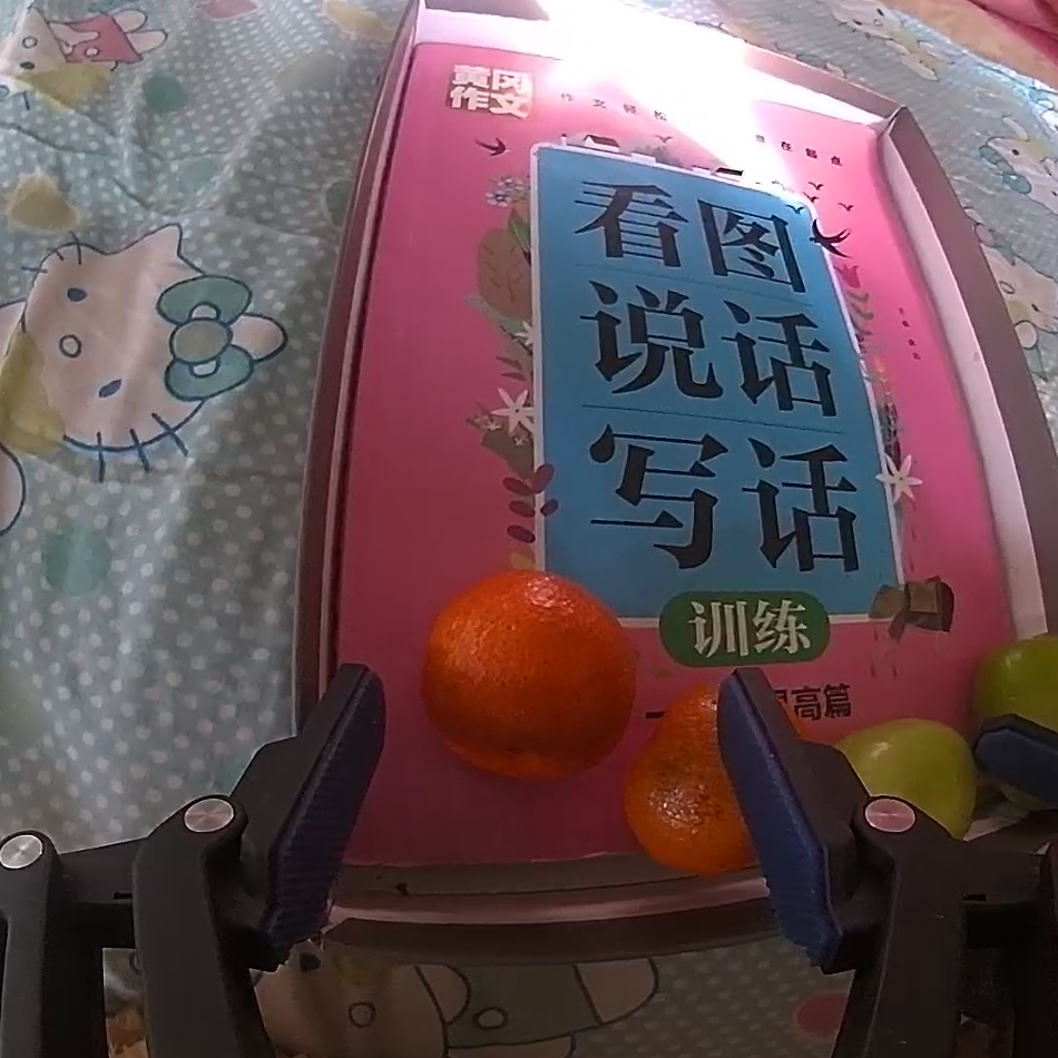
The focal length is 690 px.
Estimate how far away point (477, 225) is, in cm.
19.5
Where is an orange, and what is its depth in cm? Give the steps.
Pixel: (526, 668)
Edge pixels: (425, 658), (635, 693)
Size in the image = sqrt((635 - 425)^2 + (693 - 658)^2) = 213 px
Physical size: about 4.0 cm
Distance from the camera = focal length * physical size / size in the image = 690 * 4.0 / 213 = 13.0 cm
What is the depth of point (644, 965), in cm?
14.3
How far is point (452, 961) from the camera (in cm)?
10.3
